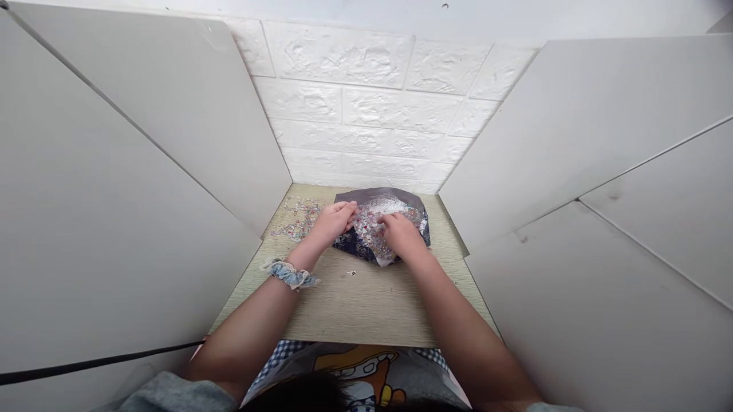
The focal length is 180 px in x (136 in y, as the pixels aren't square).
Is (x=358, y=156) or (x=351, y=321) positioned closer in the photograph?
(x=351, y=321)

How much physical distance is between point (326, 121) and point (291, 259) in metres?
0.318

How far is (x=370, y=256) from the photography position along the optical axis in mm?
318

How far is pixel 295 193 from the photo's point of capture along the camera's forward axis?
1.514ft

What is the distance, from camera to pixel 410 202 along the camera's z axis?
450 mm

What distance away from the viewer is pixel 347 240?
0.336 m

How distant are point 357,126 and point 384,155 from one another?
9.3cm

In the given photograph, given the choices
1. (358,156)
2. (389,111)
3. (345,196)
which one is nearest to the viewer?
(389,111)

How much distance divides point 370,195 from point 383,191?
1.71 inches

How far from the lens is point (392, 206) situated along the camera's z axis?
438 millimetres

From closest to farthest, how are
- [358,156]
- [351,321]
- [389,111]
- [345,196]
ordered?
1. [351,321]
2. [389,111]
3. [358,156]
4. [345,196]

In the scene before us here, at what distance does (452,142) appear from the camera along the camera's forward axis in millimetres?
361

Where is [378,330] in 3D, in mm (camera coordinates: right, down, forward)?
(21, 233, 258)

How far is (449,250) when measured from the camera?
1.220 feet

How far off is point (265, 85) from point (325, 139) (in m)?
0.135

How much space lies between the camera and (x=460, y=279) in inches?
12.91

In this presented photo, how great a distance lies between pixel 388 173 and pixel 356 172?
78mm

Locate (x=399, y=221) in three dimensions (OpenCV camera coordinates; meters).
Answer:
(0.063, 0.035, 0.326)

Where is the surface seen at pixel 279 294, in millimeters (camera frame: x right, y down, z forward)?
(-104, 142, 224)

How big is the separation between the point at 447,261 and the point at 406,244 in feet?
0.431

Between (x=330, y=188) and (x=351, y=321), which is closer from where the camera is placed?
(x=351, y=321)

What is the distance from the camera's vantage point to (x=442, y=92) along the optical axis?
0.929 feet
